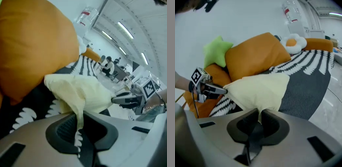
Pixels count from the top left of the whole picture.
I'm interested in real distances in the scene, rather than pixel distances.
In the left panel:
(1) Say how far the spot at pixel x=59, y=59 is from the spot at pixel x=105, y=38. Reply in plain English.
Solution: The Euclidean distance from the spot at pixel x=59, y=59 to the spot at pixel x=105, y=38 measures 545.1 cm.
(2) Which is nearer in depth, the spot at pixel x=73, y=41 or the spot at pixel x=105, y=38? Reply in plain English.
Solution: Measured from the camera, the closer of the spot at pixel x=73, y=41 and the spot at pixel x=105, y=38 is the spot at pixel x=73, y=41.
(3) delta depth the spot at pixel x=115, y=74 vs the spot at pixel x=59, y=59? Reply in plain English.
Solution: Behind the spot at pixel x=59, y=59, at a greater camera distance, sits the spot at pixel x=115, y=74, by 235.8 cm.
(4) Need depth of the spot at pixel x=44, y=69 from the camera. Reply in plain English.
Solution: The image puts the spot at pixel x=44, y=69 at a depth of 15.7 cm.
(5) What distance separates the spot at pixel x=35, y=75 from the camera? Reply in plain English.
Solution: The distance from the camera to the spot at pixel x=35, y=75 is 13.0 cm.
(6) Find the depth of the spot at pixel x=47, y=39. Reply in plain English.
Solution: The spot at pixel x=47, y=39 is at a depth of 13.7 cm.
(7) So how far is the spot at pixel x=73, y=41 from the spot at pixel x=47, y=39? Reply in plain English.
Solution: In the real scene, the spot at pixel x=73, y=41 and the spot at pixel x=47, y=39 are separated by 23.4 cm, point to point.
